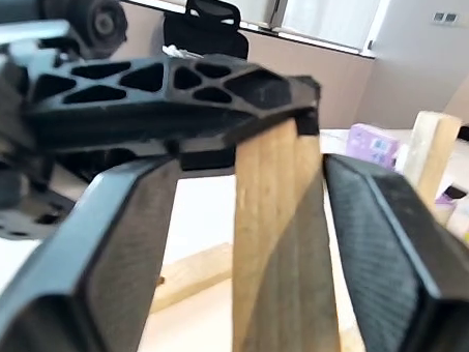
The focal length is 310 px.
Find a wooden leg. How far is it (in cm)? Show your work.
Position in the image: (279, 252)
Endpoints: (236, 253), (329, 253)
Size in the image = 329 - 236 = 93 px
Real size ≈ 2.7 cm
Distance from the camera = focal length * real size / size in the image = 310 * 2.7 / 93 = 9.0 cm
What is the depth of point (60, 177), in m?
0.103
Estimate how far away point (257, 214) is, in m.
0.097
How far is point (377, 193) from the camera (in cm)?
6.9
